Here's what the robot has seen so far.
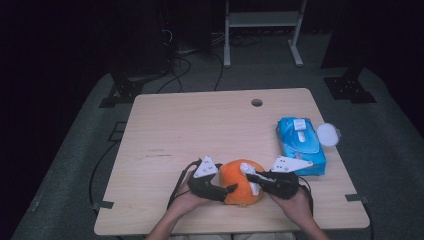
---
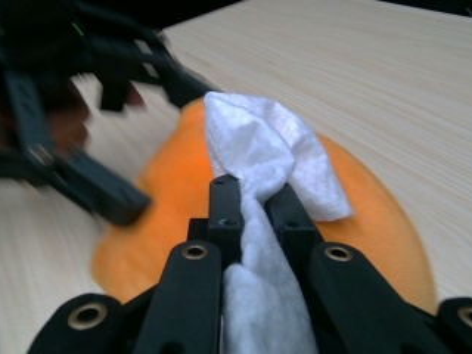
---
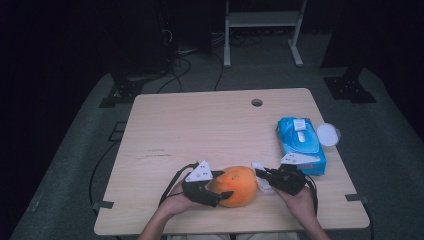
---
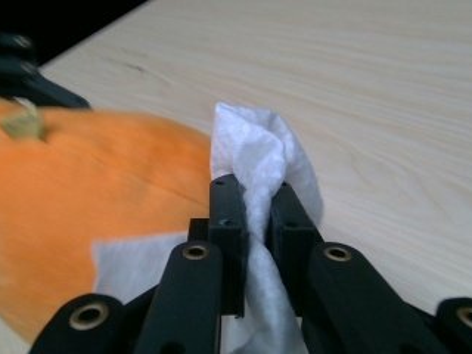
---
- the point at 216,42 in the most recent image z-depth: 37.6 centimetres
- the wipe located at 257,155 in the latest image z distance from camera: 10.5 centimetres
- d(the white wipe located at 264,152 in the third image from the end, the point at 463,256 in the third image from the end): 16.2 centimetres
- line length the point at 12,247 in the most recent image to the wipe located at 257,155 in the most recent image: 9.8 centimetres
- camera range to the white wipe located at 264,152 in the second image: 10.4 centimetres
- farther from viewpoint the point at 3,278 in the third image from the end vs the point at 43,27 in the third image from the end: The point at 3,278 in the third image from the end
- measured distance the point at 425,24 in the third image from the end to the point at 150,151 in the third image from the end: 40.2 centimetres
